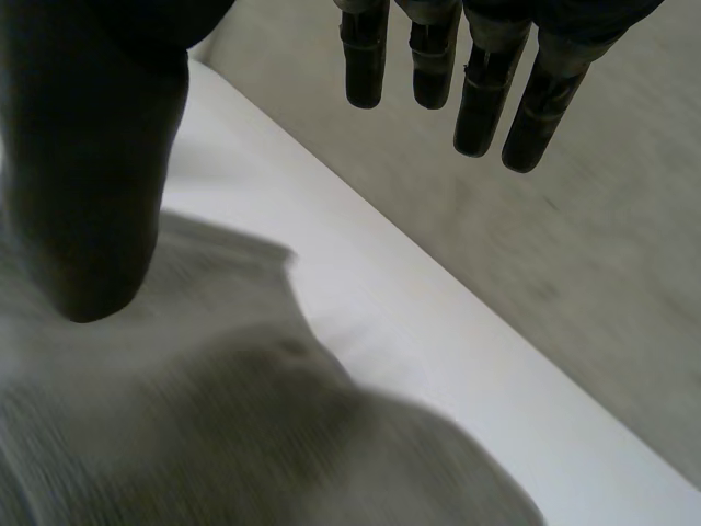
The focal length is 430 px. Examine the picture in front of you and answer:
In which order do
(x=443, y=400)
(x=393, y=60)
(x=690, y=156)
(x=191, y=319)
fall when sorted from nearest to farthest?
(x=191, y=319) → (x=443, y=400) → (x=690, y=156) → (x=393, y=60)

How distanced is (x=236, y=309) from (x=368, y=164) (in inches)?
17.81

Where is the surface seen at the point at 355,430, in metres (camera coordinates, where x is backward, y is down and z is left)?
(-0.299, 0.118, -0.006)

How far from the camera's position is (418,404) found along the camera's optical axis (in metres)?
0.360

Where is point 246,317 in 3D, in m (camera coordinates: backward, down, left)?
(-0.330, 0.044, 0.076)

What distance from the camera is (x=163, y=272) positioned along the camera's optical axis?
1.047 ft

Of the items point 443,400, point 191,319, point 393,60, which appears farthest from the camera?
point 393,60

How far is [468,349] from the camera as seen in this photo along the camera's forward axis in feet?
1.616

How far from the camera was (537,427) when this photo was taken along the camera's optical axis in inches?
17.19

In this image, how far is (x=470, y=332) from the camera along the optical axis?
0.531m

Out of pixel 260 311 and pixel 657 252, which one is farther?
pixel 657 252

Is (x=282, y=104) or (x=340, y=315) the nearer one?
(x=340, y=315)

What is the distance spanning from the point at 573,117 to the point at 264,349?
0.496 metres

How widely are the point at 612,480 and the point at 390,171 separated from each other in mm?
496

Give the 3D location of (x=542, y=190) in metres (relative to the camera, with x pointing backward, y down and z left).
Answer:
(-0.585, -0.094, -0.267)

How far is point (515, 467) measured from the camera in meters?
0.363

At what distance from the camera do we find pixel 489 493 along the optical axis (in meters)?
0.322

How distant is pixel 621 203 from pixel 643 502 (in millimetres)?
337

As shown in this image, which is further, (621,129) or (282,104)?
(282,104)

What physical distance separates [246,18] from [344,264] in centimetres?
59.9

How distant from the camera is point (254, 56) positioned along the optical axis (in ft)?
2.688

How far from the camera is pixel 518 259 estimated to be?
24.13 inches

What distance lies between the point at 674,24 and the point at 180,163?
1.907ft
